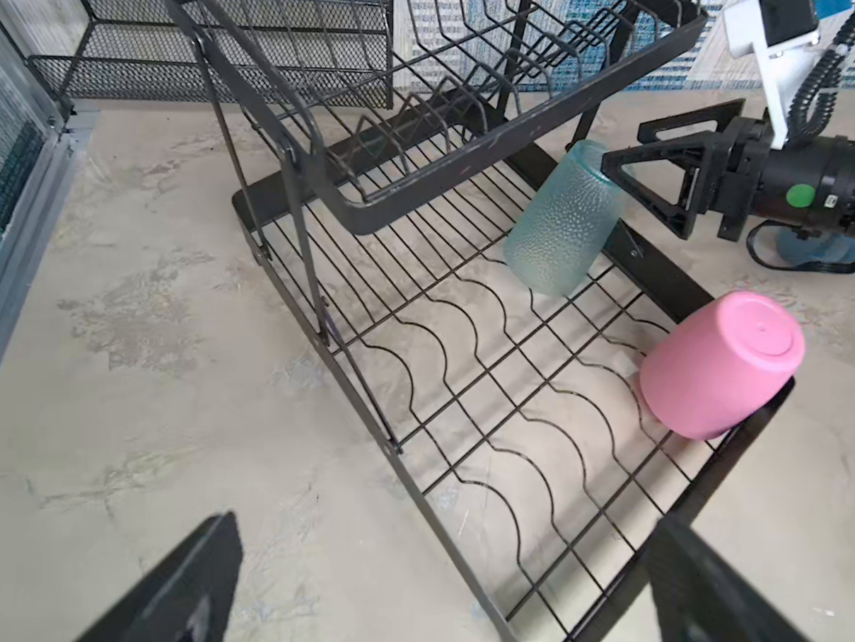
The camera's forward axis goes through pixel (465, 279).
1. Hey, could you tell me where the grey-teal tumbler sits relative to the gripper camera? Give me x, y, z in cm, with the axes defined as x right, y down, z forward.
(9.6, -2.5, 41.8)
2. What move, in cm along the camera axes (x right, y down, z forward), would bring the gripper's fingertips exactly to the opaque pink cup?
(18.8, 0.2, 21.9)
